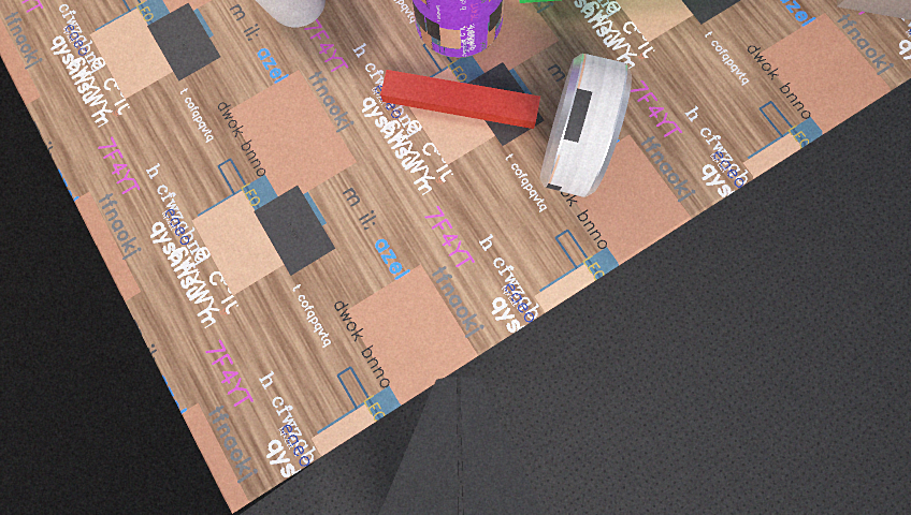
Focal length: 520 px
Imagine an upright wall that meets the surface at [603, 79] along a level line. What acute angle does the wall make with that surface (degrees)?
75

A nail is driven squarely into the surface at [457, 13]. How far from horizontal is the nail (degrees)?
0

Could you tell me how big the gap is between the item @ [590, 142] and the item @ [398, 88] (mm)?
12

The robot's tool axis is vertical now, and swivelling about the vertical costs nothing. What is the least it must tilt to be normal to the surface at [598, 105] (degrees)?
7

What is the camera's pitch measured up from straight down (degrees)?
10

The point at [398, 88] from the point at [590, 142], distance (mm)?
154

